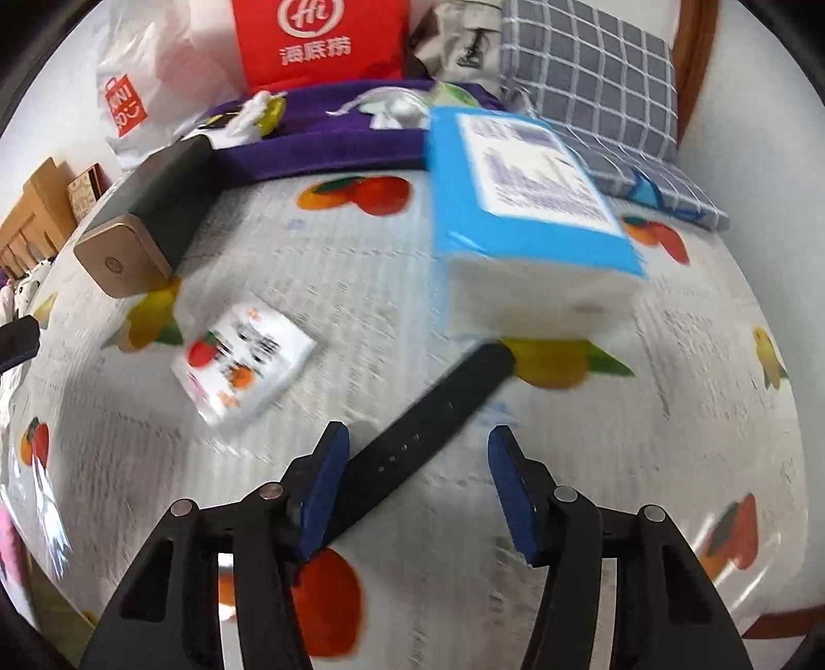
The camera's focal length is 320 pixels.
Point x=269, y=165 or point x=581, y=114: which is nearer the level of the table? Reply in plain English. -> Of point x=269, y=165 and point x=581, y=114, point x=269, y=165 is lower.
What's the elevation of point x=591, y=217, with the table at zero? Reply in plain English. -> Measured up from the table, point x=591, y=217 is at 0.056 metres.
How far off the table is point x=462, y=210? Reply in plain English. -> Measured up from the table, point x=462, y=210 is at 0.056 metres.
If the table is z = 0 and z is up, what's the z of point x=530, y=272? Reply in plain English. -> Measured up from the table, point x=530, y=272 is at 0.048 metres.
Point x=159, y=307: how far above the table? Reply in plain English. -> Measured up from the table, point x=159, y=307 is at 0.000 metres.
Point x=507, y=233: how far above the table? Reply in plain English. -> Measured up from the table, point x=507, y=233 is at 0.056 metres.
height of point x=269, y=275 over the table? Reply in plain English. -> Relative to the table, the height of point x=269, y=275 is 0.000 metres.
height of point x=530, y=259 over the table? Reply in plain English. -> Point x=530, y=259 is 0.054 metres above the table.
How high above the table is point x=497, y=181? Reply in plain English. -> Measured up from the table, point x=497, y=181 is at 0.058 metres.
